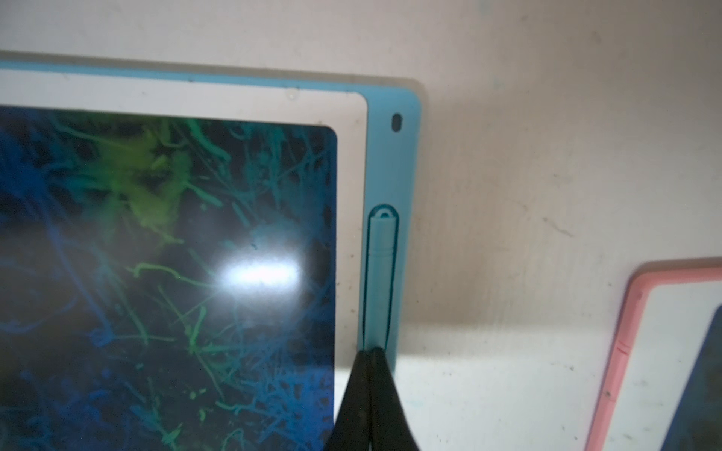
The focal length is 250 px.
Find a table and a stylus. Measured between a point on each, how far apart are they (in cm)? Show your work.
Table: at (547, 156), depth ≈ 8.2 cm
Stylus: at (381, 269), depth ≈ 9.1 cm
Difference across the image ≈ 6.4 cm
Depth difference = 9.1 − 8.2 = 0.9 cm
Total distance = √(difference across the image² + depth difference²) = √(6.4² + 0.9²) = 6.5 cm
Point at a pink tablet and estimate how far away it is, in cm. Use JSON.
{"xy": [633, 332], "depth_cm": 9.9}
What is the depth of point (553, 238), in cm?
9.0
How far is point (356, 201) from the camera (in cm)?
8.4
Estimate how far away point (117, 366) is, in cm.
9.7
